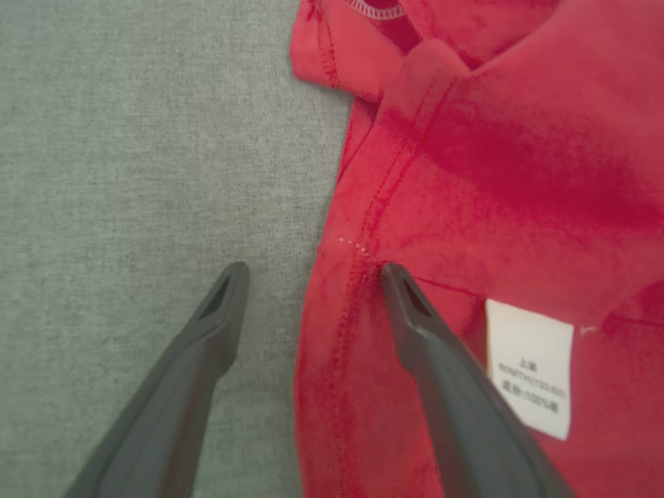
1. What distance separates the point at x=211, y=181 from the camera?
It's about 105 millimeters away.
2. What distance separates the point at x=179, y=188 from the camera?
It's about 102 millimeters away.
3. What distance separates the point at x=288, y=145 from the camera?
It's about 116 millimeters away.
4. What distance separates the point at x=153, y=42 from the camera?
It's about 116 millimeters away.
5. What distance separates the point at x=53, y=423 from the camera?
It's about 77 millimeters away.
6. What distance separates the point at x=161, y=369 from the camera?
It's about 66 millimeters away.
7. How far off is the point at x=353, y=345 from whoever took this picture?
The camera is 103 millimeters from the point at x=353, y=345.
